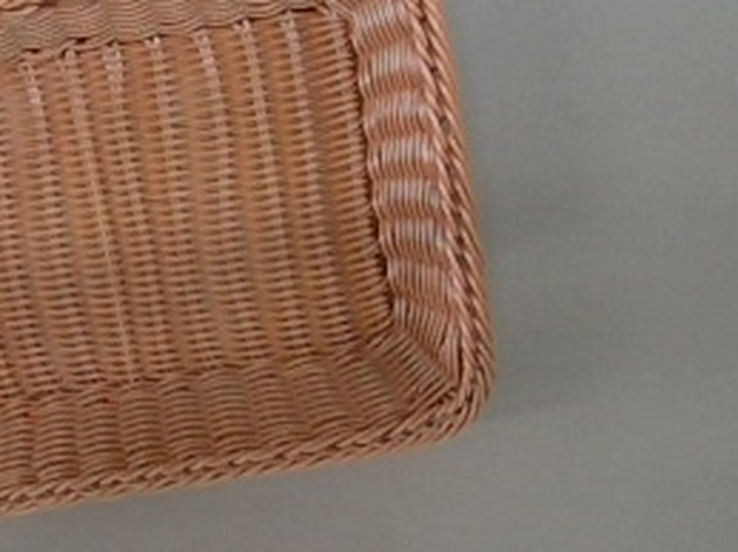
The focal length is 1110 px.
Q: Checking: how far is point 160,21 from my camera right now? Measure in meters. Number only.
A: 0.508
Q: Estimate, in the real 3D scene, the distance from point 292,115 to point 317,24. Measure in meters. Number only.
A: 0.046
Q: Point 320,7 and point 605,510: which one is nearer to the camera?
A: point 320,7
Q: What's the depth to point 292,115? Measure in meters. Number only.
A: 0.540
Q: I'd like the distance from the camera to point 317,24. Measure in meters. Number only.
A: 0.531
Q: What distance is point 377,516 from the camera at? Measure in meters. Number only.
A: 0.596
